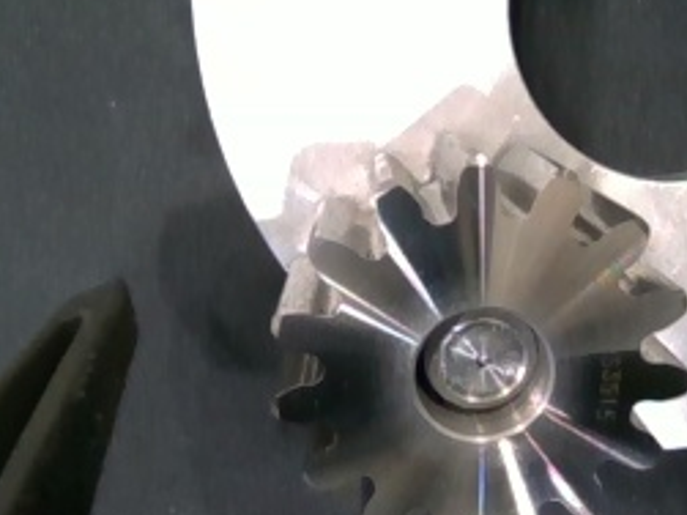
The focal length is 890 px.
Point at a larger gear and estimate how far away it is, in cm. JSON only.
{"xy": [483, 387], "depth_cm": 11.0}
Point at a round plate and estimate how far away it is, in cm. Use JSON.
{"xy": [313, 17], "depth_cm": 12.6}
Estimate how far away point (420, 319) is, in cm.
10.7
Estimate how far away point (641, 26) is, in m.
0.133
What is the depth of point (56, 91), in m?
0.135
